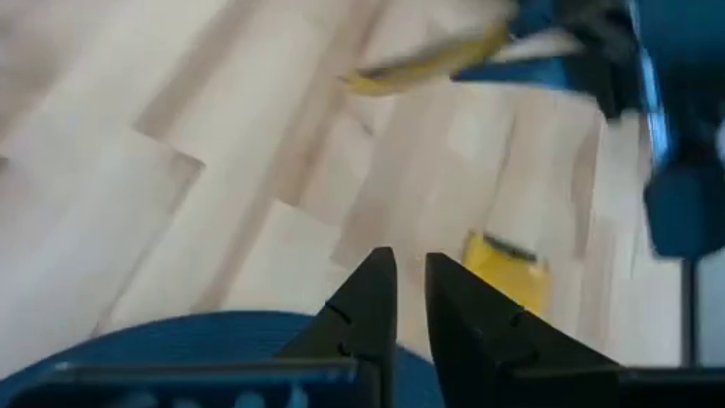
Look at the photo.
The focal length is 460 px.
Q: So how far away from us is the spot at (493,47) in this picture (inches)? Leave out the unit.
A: 7.7
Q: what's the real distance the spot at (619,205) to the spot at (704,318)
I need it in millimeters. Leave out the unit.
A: 110
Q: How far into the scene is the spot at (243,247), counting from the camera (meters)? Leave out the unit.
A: 0.251
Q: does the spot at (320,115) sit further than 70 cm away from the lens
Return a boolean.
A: false
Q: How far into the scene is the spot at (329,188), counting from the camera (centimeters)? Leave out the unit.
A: 28.1
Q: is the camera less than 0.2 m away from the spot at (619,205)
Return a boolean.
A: false
